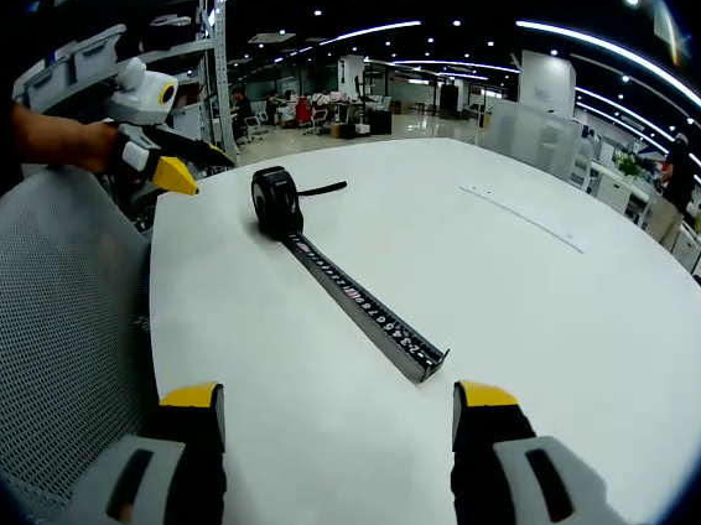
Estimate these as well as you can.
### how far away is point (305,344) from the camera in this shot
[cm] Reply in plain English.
Estimated at 20.7 cm.

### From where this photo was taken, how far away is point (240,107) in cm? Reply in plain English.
Roughly 413.2 cm from the viewpoint.

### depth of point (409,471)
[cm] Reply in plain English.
It's roughly 12.5 cm from the lens.

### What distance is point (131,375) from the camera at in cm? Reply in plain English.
It's about 17.4 cm away.

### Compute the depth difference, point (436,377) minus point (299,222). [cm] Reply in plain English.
About -14.9 cm.

